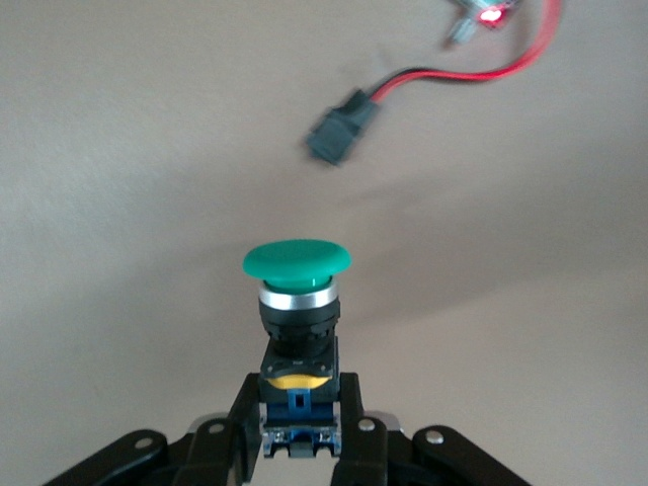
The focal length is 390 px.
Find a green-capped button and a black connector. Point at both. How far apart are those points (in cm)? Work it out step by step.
Green-capped button: pixel (296, 259), depth: about 14.2 cm
Black connector: pixel (339, 133), depth: about 18.6 cm
Difference across the image: about 6.1 cm
Depth difference = 18.6 - 14.2 = 4.4 cm
Total distance = sqrt(difference across the image^2 + depth difference^2) = sqrt(6.1^2 + 4.4^2) = 7.5 cm
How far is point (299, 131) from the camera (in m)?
0.198
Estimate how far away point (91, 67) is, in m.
0.189
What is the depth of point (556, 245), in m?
0.215
